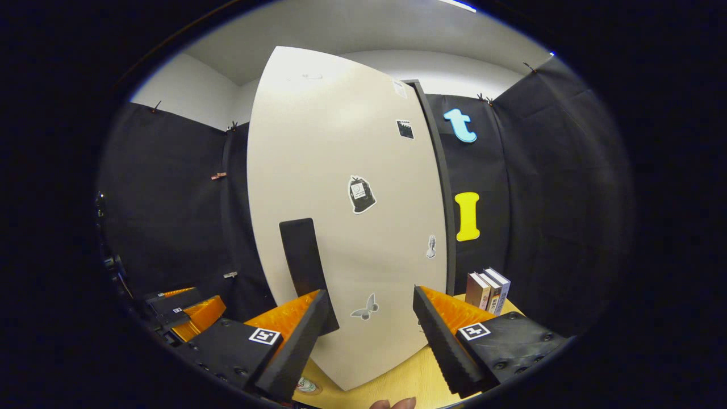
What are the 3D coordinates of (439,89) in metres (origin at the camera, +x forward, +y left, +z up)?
(0.591, -0.334, 0.604)

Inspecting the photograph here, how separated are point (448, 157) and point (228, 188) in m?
0.756

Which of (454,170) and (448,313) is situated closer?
(448,313)

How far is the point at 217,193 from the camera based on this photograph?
1.482 ft

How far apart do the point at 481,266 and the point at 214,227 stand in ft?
3.084

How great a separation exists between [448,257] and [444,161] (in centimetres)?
13.6

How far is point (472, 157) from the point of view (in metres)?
0.549

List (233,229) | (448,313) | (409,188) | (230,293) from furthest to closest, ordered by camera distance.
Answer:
(233,229) > (230,293) > (409,188) > (448,313)

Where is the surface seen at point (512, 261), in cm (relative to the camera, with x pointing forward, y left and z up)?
(51.1, -58.1, -23.6)

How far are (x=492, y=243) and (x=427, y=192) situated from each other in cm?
58.4

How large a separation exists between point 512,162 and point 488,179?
0.446ft

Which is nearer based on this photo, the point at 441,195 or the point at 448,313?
the point at 448,313

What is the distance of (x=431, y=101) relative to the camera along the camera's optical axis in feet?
1.796

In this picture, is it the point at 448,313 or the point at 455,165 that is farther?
the point at 455,165

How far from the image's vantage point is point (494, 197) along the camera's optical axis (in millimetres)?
550

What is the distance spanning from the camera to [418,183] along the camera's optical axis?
182mm

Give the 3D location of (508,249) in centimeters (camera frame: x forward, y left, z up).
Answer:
(54.5, -57.7, -18.3)

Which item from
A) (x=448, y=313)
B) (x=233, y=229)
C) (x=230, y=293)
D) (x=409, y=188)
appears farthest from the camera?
(x=233, y=229)

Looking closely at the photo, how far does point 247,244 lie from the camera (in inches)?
19.33

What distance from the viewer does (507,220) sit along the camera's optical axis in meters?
0.547

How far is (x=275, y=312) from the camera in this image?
87 millimetres

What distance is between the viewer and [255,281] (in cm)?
49.2

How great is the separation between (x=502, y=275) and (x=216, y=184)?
1151 mm
